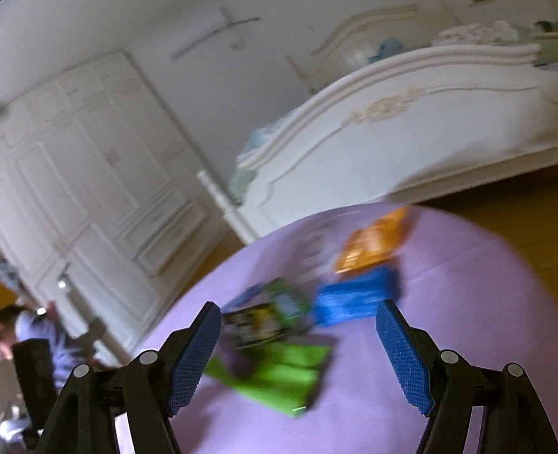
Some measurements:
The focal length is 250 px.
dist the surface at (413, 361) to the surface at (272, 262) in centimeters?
~29.1 centimeters
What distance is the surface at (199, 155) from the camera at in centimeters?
~274.0 centimeters
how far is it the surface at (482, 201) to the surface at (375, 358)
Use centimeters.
~110.8 centimeters
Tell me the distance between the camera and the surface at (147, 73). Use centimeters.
~236.6 centimeters
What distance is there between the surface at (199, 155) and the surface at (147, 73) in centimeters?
~130.3 centimeters
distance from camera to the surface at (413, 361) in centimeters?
~6.7 centimeters
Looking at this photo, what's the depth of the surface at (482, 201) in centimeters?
~86.1 centimeters
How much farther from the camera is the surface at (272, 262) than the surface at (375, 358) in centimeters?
~20.0 centimeters
